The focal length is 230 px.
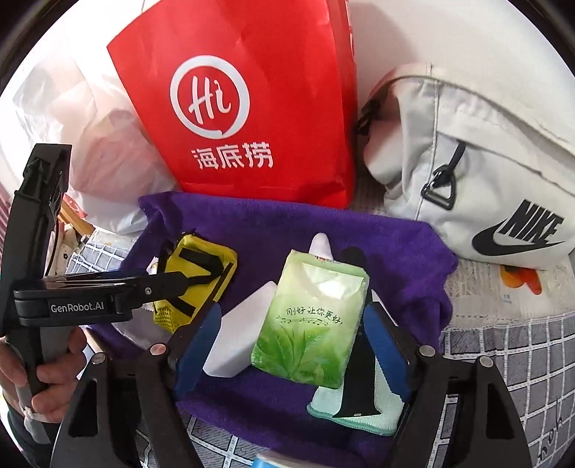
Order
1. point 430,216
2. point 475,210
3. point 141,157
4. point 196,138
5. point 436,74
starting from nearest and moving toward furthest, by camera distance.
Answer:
point 436,74 → point 475,210 → point 430,216 → point 196,138 → point 141,157

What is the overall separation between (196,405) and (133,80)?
306 mm

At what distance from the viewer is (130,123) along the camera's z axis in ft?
0.867

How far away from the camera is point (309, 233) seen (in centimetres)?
23.2

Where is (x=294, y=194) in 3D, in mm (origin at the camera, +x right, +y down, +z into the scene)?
(7, -41, 229)

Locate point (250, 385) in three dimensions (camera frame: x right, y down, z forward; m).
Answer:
(-0.031, 0.124, 0.155)

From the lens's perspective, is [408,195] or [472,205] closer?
[472,205]

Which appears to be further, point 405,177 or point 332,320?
point 405,177

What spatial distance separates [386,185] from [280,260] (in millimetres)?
136

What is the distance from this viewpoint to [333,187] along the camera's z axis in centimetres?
21.3

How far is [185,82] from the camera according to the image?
154 mm

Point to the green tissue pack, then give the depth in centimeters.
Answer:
(310, 318), 11.9 centimeters

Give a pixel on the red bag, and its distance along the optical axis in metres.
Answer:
(251, 104), 0.163 metres

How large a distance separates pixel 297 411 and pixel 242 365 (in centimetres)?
5.7

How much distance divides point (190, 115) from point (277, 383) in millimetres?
251

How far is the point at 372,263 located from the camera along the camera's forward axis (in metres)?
0.200

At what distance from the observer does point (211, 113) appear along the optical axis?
0.177 m

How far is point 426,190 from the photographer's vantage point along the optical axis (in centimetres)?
17.2

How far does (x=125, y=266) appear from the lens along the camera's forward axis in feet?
0.743
